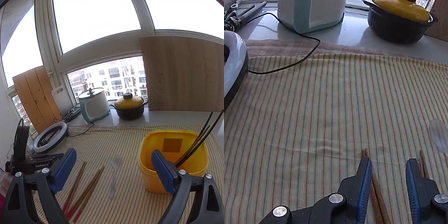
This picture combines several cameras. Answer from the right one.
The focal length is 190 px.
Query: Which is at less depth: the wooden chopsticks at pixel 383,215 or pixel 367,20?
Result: The wooden chopsticks at pixel 383,215
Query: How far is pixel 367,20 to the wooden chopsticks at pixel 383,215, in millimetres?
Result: 423 mm
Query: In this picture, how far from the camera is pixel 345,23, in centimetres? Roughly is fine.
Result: 44 cm
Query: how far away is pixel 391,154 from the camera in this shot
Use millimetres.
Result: 222 mm
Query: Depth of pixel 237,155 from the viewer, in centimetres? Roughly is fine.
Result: 20 cm
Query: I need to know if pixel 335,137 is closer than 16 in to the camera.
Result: Yes
